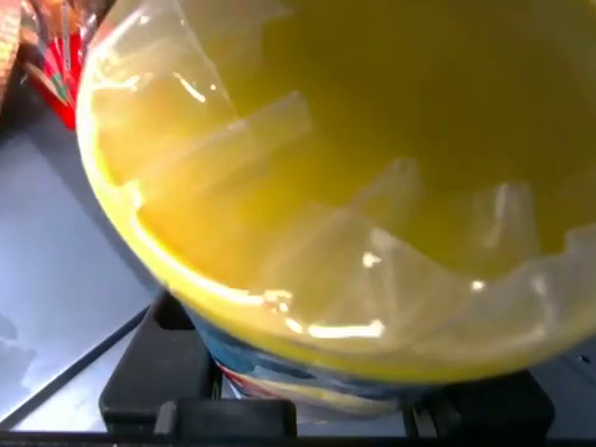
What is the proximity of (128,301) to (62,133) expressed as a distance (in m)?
0.15

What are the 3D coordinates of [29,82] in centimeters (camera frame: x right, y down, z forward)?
(-21.1, -11.0, 30.4)

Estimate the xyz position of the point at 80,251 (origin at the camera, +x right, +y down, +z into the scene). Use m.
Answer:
(-0.144, 0.019, 0.259)

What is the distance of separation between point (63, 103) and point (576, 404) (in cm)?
37.7

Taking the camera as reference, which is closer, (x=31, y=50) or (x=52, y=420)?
(x=52, y=420)

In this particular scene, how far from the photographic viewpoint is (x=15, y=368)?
8.81 inches

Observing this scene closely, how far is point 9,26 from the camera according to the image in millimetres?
234

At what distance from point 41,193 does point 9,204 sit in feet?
0.07

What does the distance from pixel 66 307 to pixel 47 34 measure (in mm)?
181

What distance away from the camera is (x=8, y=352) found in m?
0.23

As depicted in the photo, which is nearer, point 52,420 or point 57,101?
point 52,420

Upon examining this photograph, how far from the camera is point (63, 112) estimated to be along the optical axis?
301 millimetres

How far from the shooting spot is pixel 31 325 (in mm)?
235

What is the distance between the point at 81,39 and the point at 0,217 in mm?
137

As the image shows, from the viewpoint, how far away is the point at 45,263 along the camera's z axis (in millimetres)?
254

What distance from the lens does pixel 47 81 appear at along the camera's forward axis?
28.5 centimetres

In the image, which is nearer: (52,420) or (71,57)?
(52,420)

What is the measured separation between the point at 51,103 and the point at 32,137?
0.03 meters

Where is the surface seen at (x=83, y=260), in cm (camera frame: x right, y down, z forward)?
(-14.0, 2.4, 25.6)

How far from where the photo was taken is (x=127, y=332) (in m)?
0.24

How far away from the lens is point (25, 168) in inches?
11.31
